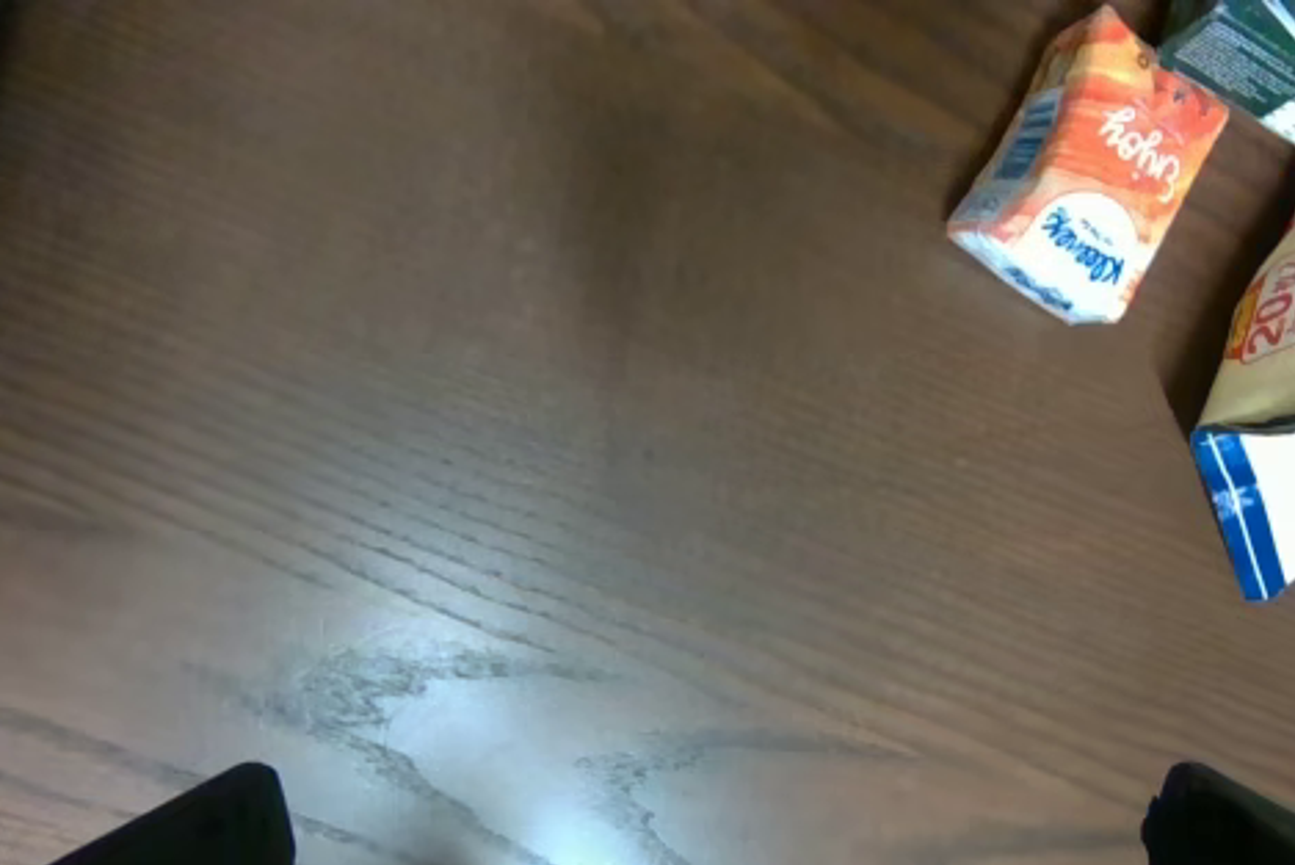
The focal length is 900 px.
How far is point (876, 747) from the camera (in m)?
0.30
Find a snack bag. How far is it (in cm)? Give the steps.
Pixel: (1064, 216)
Edges: (1013, 121), (1176, 215)
Span in pixels = sqrt((1176 - 1013)^2 + (215 - 121)^2) = 188 px
Actual span: about 5.4 cm
Depth = focal length * actual span / span in pixels = 900 * 5.4 / 188 = 25.9 cm
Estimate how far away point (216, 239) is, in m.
0.25
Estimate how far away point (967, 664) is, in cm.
30.2
